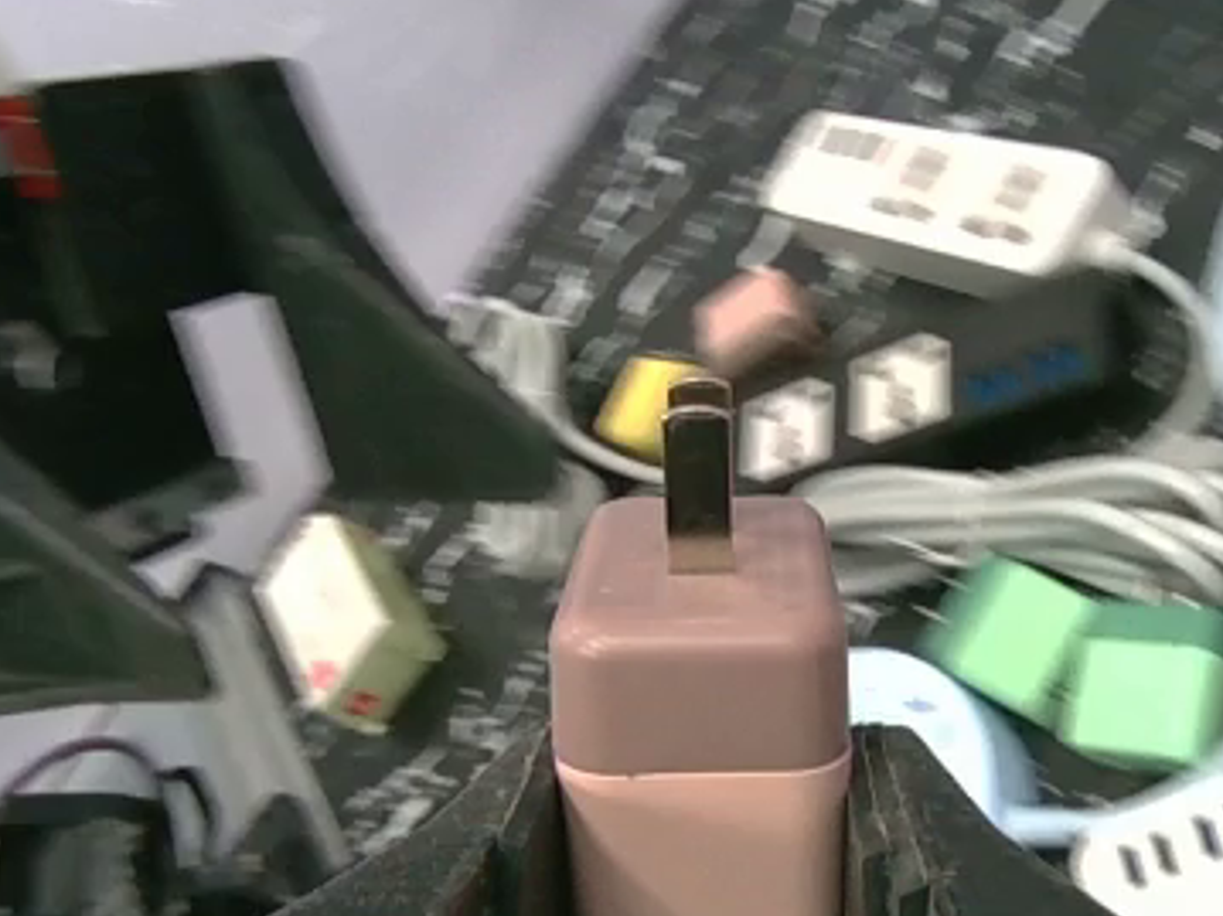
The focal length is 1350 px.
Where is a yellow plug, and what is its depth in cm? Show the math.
Location: (628, 423)
Opposite edges: (623, 449), (668, 358)
Apparent size = sqrt((668 - 623)**2 + (449 - 358)**2) = 102 px
Actual size ~ 4.4 cm
Depth = focal length * actual size / apparent size = 1350 * 4.4 / 102 = 58.2 cm
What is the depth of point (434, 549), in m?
0.668
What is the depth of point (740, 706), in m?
0.120
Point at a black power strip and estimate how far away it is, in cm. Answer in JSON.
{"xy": [931, 393], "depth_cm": 46.4}
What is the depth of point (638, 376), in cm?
58.3
